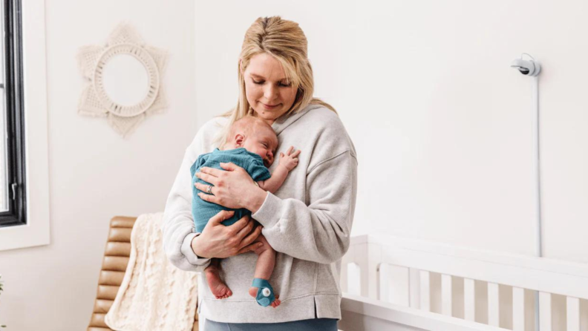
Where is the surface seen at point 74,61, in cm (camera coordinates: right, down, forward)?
(-98, -47, 240)

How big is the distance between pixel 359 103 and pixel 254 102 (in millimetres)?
1112

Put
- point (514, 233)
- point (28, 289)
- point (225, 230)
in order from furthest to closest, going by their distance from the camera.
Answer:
1. point (28, 289)
2. point (514, 233)
3. point (225, 230)

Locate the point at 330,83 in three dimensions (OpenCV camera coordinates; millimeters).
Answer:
(161, -359, 2348)

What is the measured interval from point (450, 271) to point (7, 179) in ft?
5.98

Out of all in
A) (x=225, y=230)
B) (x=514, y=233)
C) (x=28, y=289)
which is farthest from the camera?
(x=28, y=289)

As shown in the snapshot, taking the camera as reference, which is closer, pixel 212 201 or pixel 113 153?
pixel 212 201

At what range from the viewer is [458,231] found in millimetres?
1993

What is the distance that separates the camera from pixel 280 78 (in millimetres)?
1150

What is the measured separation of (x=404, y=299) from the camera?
2.10 metres

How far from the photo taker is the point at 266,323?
1130mm

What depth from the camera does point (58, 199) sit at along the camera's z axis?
2.37 m

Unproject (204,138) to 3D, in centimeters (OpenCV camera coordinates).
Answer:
(-22, -7, 130)

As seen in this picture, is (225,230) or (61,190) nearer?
(225,230)

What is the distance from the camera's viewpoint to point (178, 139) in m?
2.88

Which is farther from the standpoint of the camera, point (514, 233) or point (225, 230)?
point (514, 233)

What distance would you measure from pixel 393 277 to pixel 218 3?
168 cm

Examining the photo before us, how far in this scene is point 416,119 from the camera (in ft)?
6.81

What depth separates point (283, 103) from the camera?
119 cm

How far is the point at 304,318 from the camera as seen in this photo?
112cm

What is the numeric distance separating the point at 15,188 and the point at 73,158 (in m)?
0.27

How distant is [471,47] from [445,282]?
0.85 metres

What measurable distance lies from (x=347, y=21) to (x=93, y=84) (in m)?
1.19
